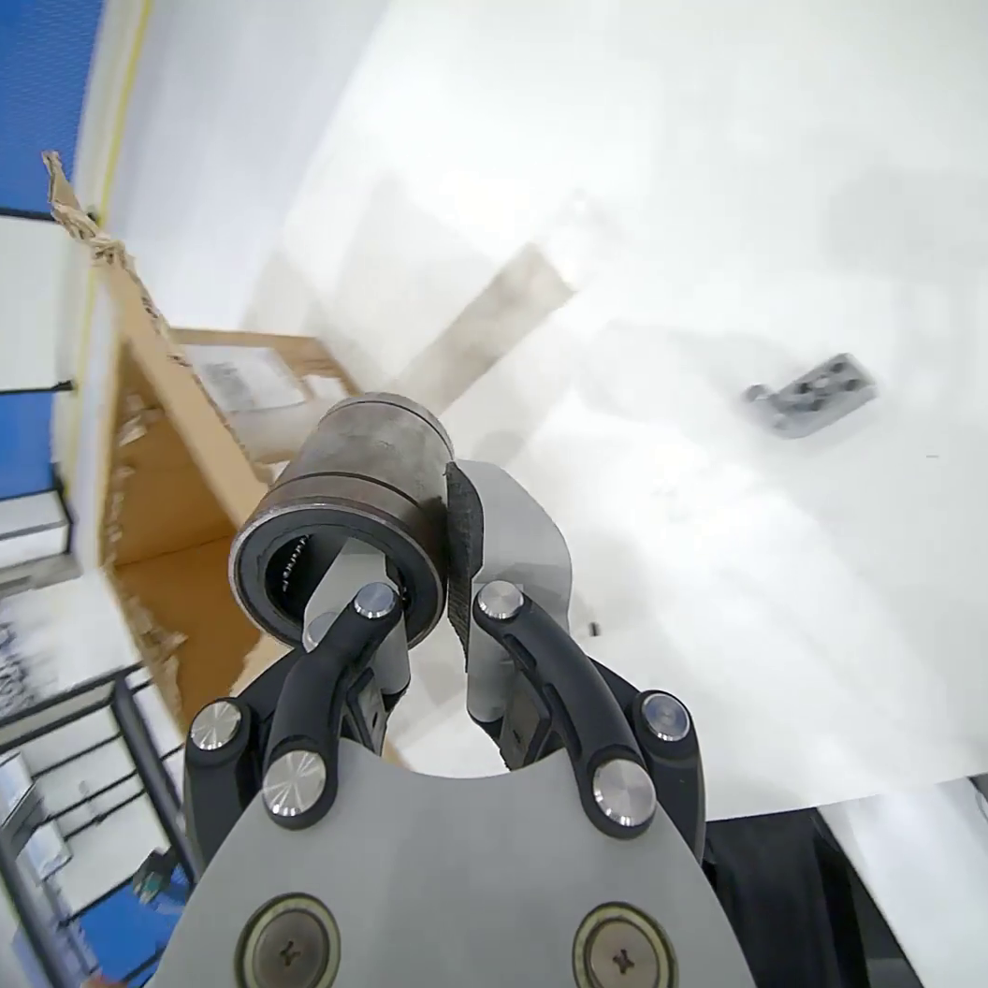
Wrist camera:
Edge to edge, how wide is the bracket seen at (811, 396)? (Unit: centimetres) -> 3 centimetres.
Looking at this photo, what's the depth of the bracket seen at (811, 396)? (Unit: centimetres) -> 20 centimetres.
